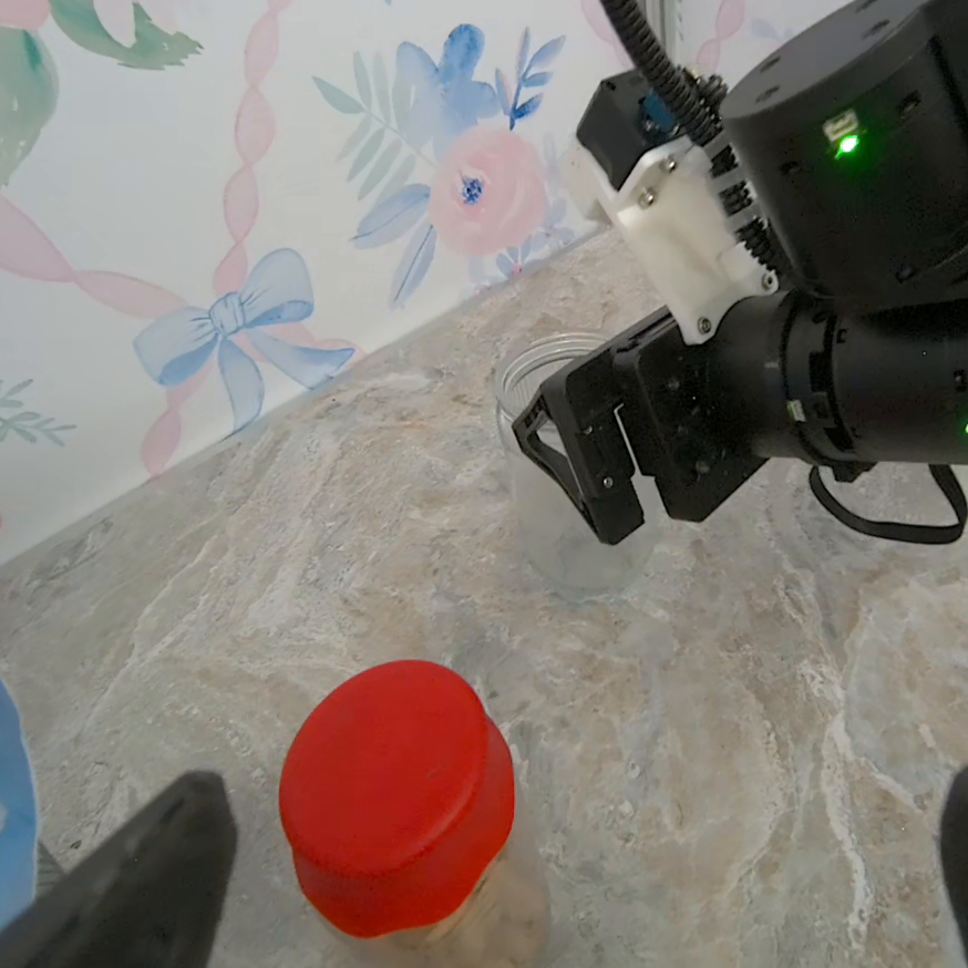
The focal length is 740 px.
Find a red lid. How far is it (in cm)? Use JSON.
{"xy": [400, 772], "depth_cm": 22.2}
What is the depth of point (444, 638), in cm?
41.3
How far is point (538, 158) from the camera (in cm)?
76.6
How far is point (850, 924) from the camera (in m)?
0.290
